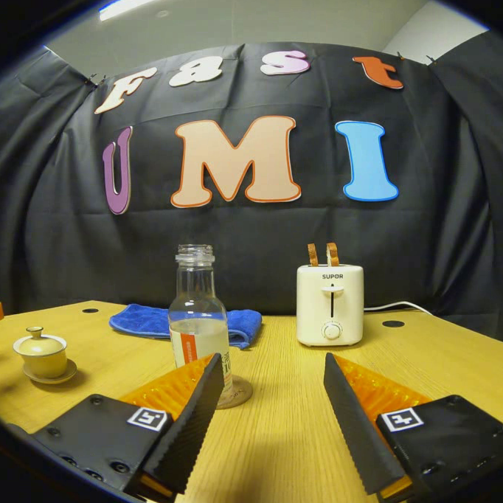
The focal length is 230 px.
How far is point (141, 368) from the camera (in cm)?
27.5
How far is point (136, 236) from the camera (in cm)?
67.3
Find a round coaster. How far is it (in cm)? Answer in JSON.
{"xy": [240, 385], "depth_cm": 25.9}
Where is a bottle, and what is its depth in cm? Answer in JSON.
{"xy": [198, 311], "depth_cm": 20.4}
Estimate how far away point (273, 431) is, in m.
0.168
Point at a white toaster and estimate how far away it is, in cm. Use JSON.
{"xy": [329, 285], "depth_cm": 38.8}
